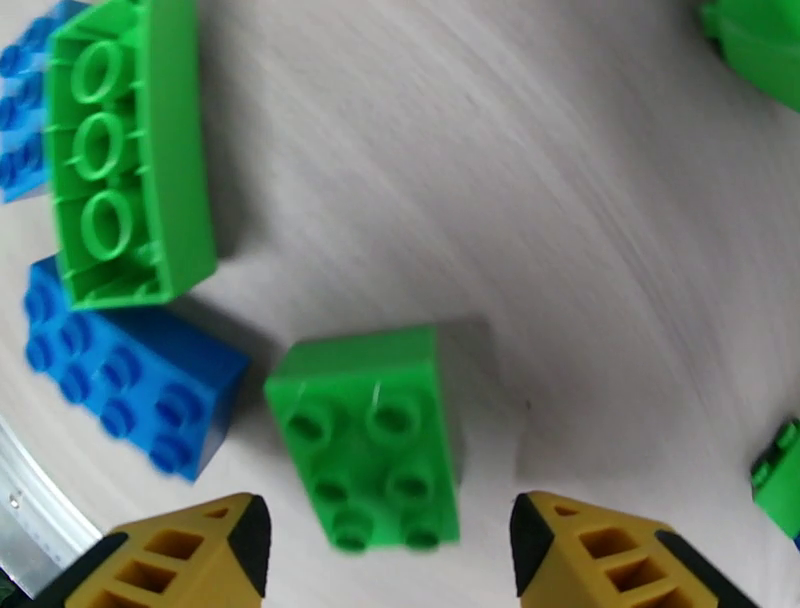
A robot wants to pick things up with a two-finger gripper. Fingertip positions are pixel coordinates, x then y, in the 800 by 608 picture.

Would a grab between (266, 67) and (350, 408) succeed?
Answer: No

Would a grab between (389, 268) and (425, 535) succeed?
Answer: Yes

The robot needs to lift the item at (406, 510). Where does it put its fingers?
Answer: [[276, 439], [504, 420]]

